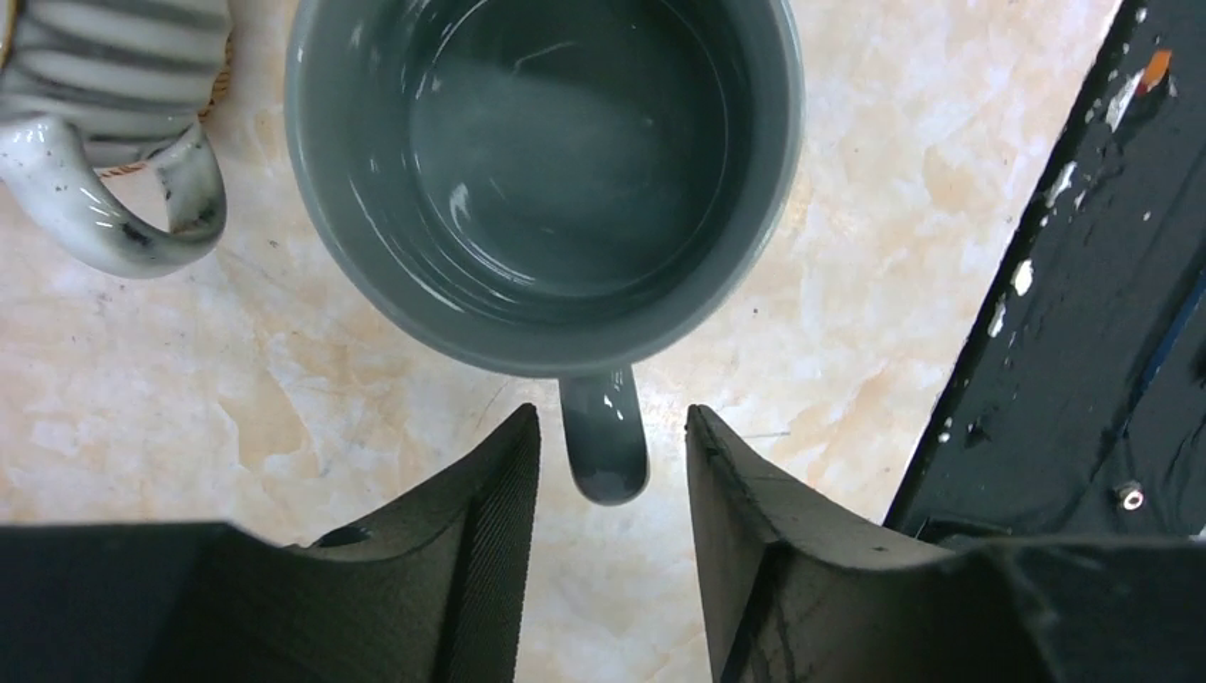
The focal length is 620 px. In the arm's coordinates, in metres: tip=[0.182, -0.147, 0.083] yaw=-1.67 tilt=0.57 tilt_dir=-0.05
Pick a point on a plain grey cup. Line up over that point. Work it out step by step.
Plain grey cup: at (546, 143)
Spot straight below the gripper: (613, 421)
Error right in the image ~ -0.021 m
Error up in the image ~ 0.065 m
Image right, in the arm's axes = (cos(yaw), sin(yaw)) = (cos(-1.67), sin(-1.67)) = (-0.099, -0.995)
Image up, in the arm's axes = (-sin(yaw), cos(yaw)) = (0.995, -0.099)
Move = error right * image right + error up * image up = -0.021 * (-0.099, -0.995) + 0.065 * (0.995, -0.099) = (0.067, 0.014) m
Target = tip + move = (0.182, -0.147) + (0.067, 0.014) = (0.249, -0.133) m
Length of the move = sqrt(0.067**2 + 0.014**2) = 0.068 m
Lined up to begin with (within 0.02 m)? 0.068 >= 0.02, so no
